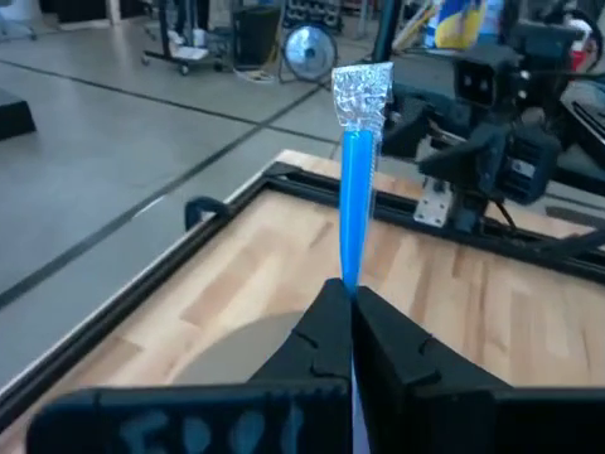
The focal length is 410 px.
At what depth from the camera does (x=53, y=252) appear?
1817mm

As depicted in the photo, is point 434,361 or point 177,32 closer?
point 434,361

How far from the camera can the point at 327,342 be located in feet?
0.238

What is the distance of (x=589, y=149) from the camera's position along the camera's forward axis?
85.2 cm

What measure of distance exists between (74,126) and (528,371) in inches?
124.40

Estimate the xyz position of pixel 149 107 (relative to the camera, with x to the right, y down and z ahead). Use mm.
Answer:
(-1206, -941, 3266)

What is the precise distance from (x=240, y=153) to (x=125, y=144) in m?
0.753

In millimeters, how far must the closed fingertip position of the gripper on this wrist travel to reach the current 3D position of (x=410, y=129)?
325

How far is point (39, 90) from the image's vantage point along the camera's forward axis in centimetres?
340.1

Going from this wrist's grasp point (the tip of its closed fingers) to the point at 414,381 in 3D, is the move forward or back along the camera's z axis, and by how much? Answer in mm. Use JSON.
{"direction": "back", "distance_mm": 49}

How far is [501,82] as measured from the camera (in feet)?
1.173

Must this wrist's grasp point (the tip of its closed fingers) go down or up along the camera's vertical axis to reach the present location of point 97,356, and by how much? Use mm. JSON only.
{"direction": "down", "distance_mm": 122}

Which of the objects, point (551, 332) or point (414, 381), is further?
point (551, 332)

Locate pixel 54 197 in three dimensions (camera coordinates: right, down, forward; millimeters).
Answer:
(-1297, -155, 2177)

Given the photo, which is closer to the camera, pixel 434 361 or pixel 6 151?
pixel 434 361

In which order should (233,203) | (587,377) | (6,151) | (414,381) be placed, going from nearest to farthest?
(414,381) → (587,377) → (233,203) → (6,151)

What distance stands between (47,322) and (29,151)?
151.4cm

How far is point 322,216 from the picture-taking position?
0.715m

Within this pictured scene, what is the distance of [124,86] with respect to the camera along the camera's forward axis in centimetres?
362.1

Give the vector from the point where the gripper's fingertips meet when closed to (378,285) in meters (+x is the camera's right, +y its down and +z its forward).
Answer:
(0.094, 0.063, 0.467)

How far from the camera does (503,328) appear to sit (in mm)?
524

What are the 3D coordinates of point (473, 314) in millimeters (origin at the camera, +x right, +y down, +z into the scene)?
(231, 118, 540)

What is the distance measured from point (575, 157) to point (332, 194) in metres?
0.543

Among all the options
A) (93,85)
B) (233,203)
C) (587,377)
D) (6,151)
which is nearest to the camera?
(587,377)

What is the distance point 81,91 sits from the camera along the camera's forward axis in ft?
11.332

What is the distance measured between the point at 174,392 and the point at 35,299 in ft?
6.155

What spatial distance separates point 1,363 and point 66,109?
7.672ft
